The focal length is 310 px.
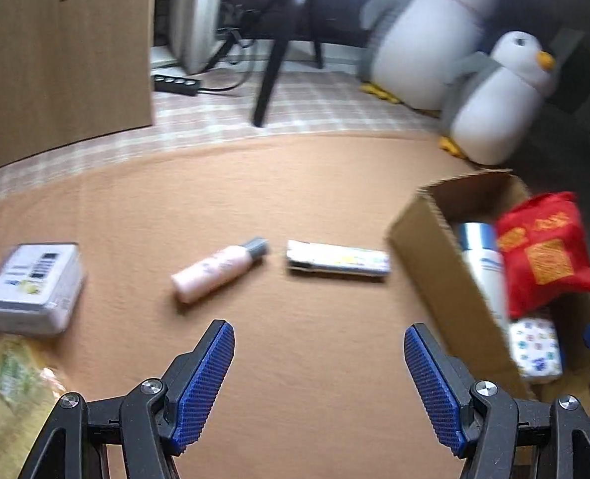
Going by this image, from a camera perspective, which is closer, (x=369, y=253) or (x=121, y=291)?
(x=121, y=291)

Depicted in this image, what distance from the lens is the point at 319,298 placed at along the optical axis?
0.742 feet

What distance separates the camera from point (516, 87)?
0.870 ft

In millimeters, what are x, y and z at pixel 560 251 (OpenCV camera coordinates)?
(232, 10, 195)

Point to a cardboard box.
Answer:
(437, 283)

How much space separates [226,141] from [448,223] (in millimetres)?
241

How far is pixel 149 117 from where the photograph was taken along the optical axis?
27.9cm

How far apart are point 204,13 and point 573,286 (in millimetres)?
481

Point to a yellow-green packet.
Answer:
(7, 402)

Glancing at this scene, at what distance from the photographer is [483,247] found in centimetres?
24.0

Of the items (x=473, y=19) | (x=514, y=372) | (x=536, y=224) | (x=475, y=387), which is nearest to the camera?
(x=475, y=387)

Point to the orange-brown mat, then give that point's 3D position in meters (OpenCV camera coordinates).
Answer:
(268, 183), at (-0.024, -0.050, 0.274)

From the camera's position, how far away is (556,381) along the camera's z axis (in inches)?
8.41

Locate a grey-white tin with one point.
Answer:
(35, 287)

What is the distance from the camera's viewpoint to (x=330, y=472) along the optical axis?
159mm

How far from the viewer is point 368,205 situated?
285 mm

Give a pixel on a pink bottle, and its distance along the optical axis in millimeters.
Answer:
(215, 270), 202 millimeters

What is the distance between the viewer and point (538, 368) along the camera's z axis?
0.183 metres

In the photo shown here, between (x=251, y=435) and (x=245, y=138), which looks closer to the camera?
(x=251, y=435)

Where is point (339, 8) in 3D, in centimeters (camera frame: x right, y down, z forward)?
(6.1, -36.1, 37.5)

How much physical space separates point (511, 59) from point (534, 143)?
1.313 ft

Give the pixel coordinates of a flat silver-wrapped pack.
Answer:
(338, 259)

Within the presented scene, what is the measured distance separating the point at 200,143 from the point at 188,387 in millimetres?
259
